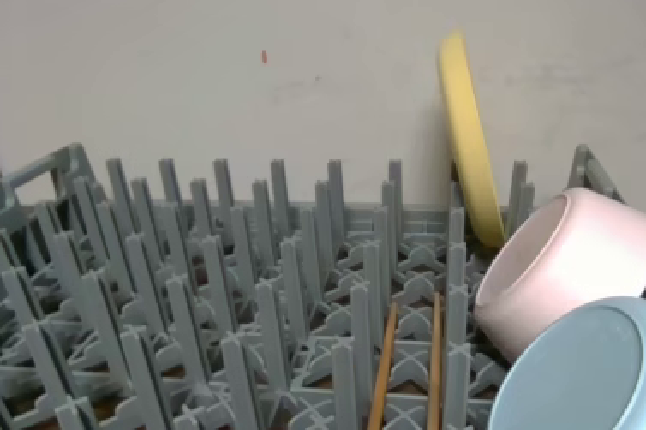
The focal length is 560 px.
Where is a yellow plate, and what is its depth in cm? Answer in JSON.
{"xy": [468, 141], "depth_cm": 38.9}
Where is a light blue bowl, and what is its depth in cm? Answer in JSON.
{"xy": [636, 386], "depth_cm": 19.0}
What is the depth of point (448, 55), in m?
0.413
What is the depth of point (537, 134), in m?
0.557
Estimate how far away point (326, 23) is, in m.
0.536
